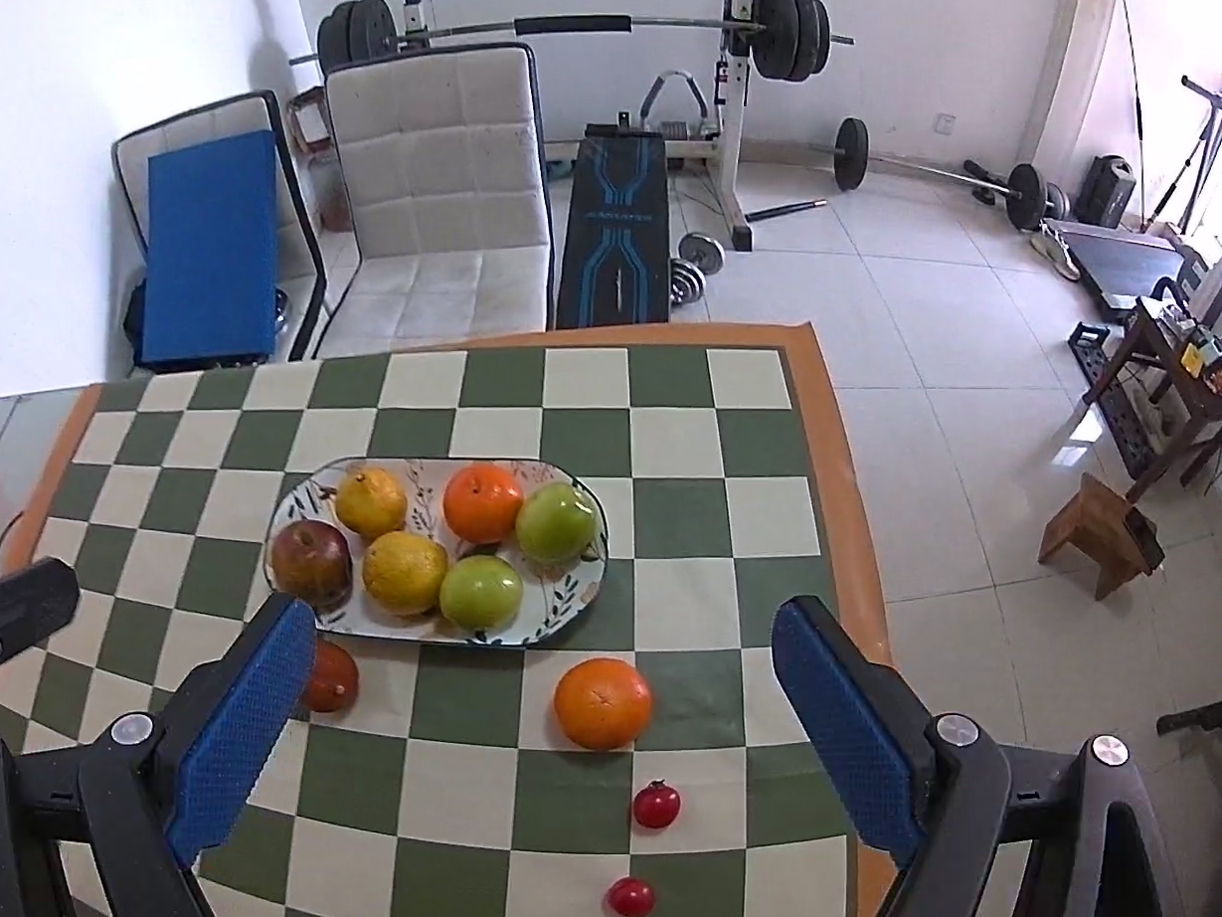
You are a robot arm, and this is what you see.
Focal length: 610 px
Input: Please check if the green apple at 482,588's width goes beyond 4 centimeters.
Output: Yes.
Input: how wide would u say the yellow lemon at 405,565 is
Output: About 5.9 centimeters.
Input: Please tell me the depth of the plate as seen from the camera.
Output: About 44.9 centimeters.
